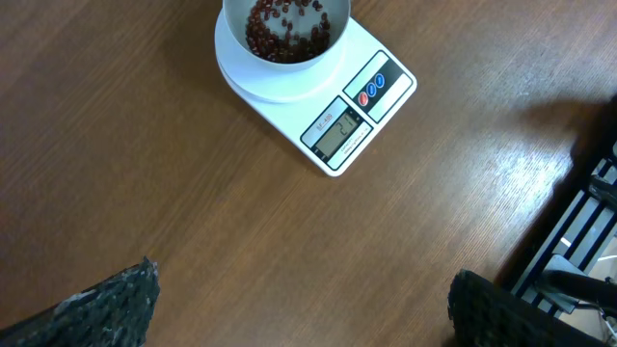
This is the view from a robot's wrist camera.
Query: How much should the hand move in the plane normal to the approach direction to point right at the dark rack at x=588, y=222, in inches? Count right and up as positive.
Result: [+12.6, -5.3]
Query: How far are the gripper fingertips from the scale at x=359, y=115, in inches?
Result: 11.2
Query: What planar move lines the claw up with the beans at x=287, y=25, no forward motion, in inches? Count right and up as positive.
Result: [-0.9, +2.7]
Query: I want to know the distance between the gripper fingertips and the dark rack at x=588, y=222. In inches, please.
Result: 16.3
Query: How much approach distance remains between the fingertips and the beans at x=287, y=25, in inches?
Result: 11.7
